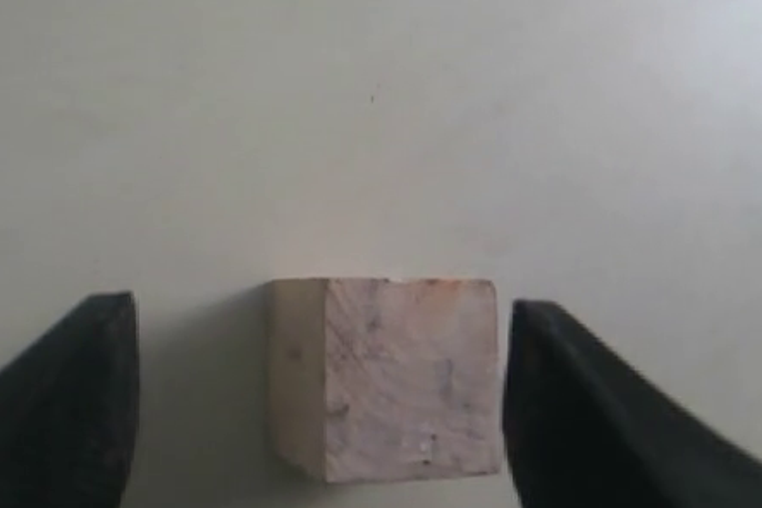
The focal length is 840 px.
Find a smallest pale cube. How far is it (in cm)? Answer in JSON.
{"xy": [386, 395], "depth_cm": 16.8}
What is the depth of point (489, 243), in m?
0.229
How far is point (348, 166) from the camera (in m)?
0.219
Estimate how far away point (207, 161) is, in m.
0.205
